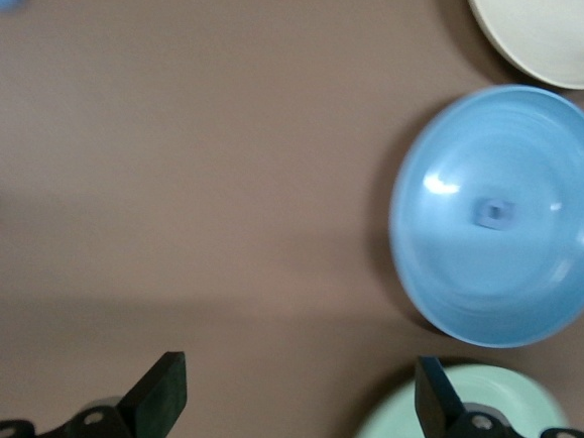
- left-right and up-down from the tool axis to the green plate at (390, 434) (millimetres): 62 to the right / 118 down
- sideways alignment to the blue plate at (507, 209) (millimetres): 159 to the right
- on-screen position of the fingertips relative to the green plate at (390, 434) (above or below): above
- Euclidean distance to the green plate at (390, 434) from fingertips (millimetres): 192
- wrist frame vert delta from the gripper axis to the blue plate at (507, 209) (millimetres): 62 up
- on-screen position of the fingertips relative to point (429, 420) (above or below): above
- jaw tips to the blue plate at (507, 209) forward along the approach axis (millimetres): 162
